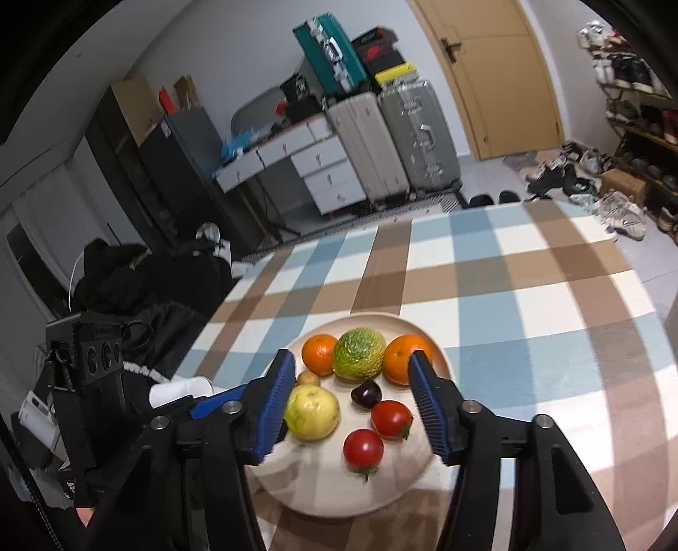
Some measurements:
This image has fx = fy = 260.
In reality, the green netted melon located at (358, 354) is 5 cm wide.
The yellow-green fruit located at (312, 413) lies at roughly 19 cm from the camera.
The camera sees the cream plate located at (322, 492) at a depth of 17 cm.
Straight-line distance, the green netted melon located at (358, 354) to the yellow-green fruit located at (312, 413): 7 cm.
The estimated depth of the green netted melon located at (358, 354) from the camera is 22 cm.
